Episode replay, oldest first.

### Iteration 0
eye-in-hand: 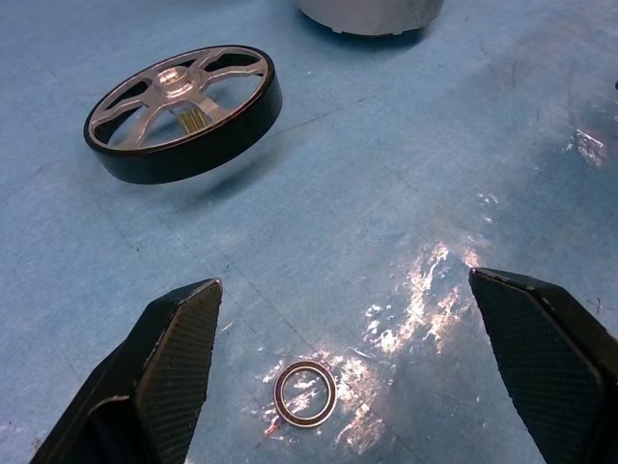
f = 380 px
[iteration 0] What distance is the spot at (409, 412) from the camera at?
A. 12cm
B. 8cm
A

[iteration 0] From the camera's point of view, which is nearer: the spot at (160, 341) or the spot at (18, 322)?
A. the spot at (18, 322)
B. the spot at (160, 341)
B


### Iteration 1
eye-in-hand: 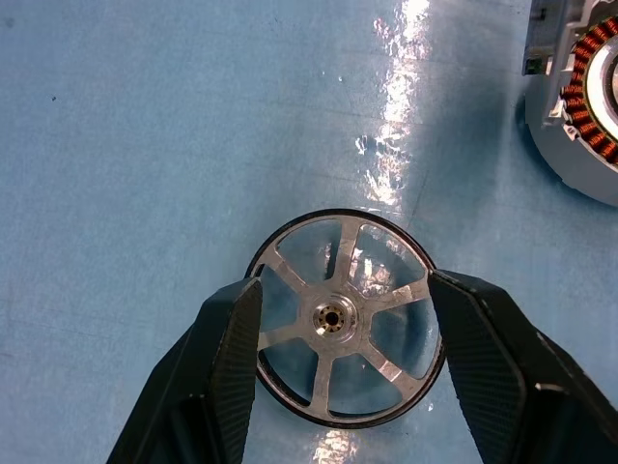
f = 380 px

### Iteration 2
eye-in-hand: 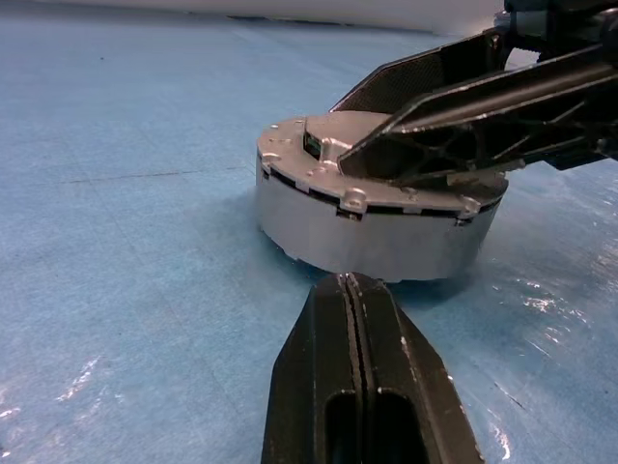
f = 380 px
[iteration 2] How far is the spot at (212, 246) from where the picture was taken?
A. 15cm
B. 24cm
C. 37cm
A

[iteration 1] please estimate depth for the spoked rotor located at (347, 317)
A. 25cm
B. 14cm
B

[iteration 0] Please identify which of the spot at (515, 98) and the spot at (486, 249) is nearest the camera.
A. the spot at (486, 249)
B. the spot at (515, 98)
A

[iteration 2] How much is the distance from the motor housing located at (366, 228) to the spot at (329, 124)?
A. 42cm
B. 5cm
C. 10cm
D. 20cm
B

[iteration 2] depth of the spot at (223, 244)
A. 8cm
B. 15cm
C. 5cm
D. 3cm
B

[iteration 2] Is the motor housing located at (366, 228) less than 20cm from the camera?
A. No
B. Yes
B

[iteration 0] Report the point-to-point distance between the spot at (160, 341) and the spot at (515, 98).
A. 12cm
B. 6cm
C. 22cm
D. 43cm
C

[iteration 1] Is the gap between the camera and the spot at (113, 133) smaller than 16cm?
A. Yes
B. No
B

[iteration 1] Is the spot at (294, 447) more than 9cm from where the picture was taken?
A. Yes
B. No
A

